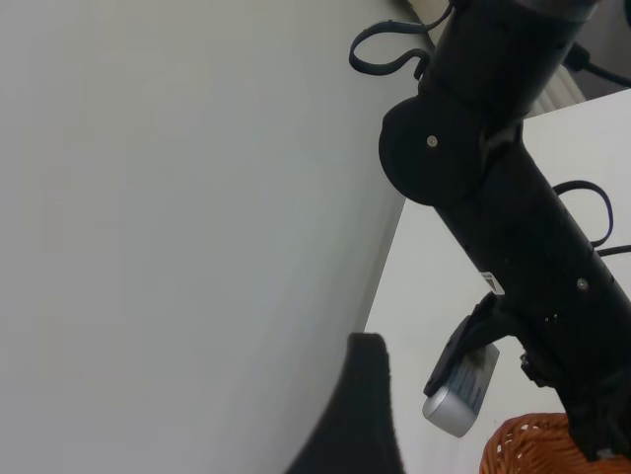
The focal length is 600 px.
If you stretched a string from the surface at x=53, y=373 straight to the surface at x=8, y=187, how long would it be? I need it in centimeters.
17.8 cm
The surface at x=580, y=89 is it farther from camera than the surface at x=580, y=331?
yes
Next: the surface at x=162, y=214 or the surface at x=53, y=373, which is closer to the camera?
the surface at x=53, y=373
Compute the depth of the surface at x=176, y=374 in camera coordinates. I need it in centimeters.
66.7 cm
